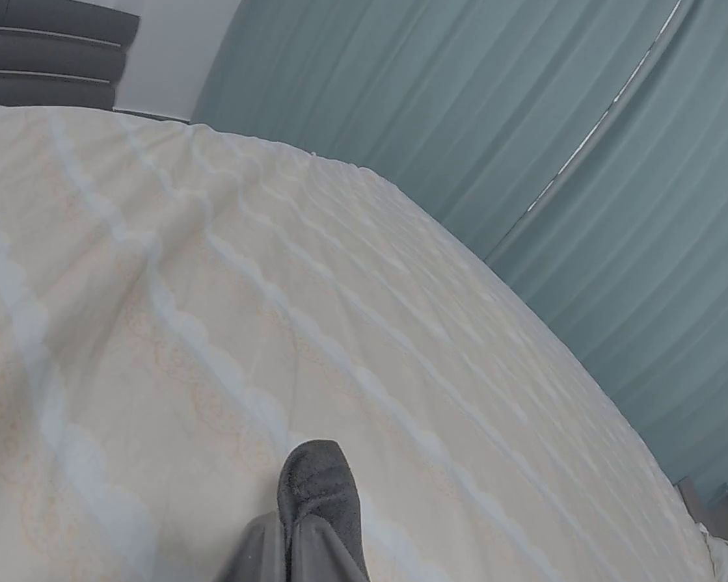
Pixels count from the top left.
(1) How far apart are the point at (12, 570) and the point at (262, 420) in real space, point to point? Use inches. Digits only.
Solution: 4.3
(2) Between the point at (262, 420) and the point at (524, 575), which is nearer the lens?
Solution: point at (262, 420)
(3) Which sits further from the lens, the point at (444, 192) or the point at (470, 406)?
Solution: point at (444, 192)
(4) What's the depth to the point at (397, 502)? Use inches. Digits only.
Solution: 5.7
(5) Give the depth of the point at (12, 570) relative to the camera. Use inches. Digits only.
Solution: 1.5
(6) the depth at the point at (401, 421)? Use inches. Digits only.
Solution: 7.7
